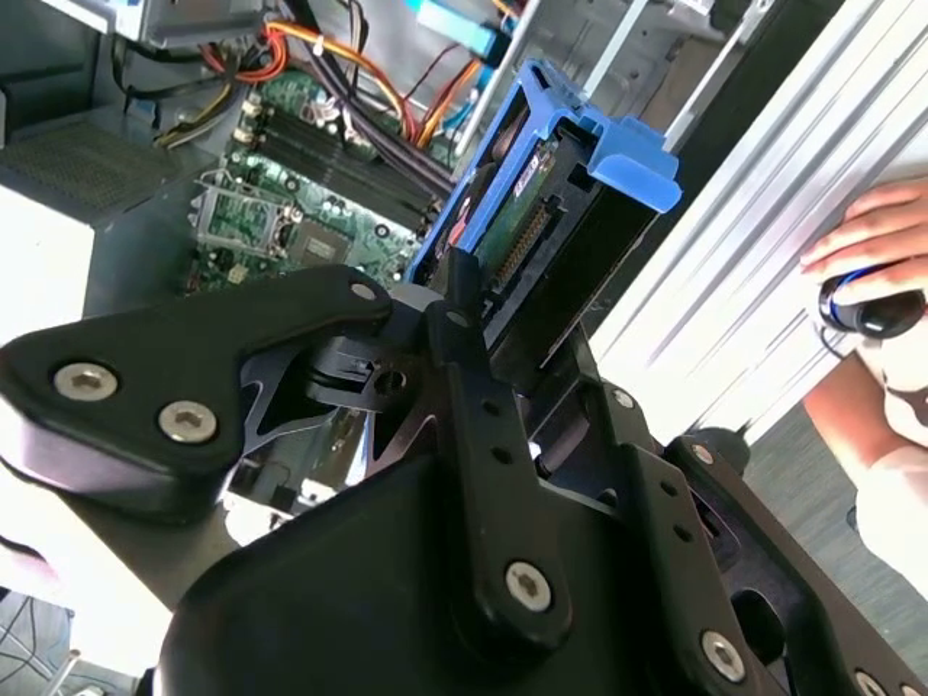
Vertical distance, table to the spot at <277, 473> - 133 millimetres
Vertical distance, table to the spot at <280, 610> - 394 millimetres
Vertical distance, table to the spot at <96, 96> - 0 millimetres
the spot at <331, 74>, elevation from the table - 77 millimetres
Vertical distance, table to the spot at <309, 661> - 398 millimetres
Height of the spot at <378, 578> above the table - 386 millimetres
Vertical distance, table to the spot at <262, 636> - 397 millimetres
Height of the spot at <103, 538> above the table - 387 millimetres
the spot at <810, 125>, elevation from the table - 0 millimetres
